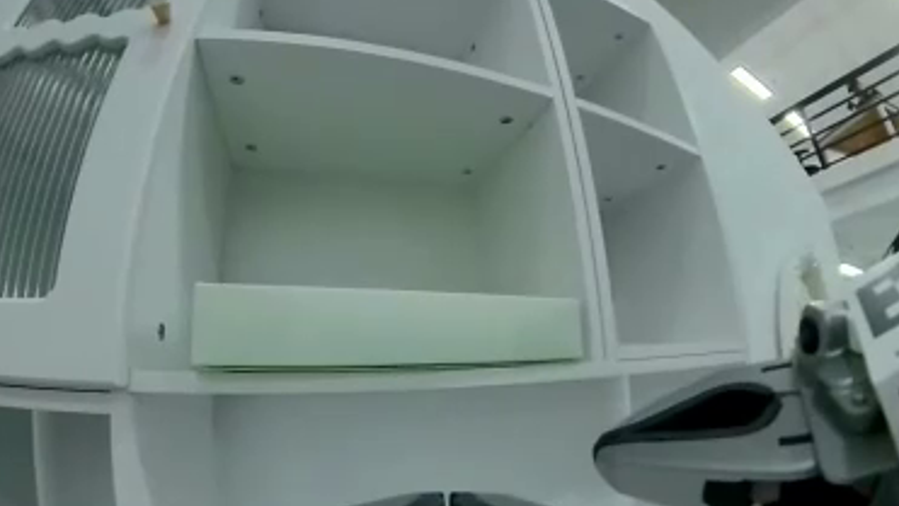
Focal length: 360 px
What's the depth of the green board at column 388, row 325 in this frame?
262 millimetres

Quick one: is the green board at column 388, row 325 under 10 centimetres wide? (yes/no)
Yes

